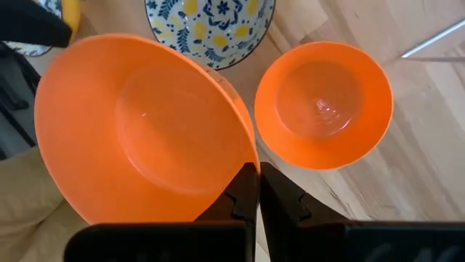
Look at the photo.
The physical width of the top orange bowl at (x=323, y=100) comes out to 119 mm.
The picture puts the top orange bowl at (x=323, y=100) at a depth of 250 mm.
